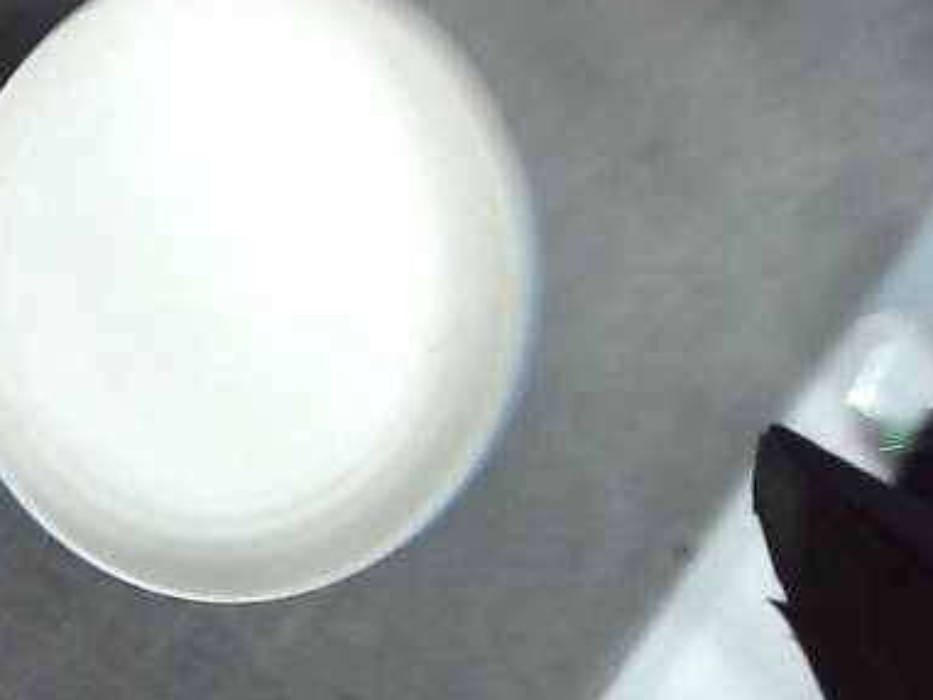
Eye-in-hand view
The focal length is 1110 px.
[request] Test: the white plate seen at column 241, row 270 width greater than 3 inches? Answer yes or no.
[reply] yes
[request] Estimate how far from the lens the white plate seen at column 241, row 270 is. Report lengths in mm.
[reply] about 373 millimetres
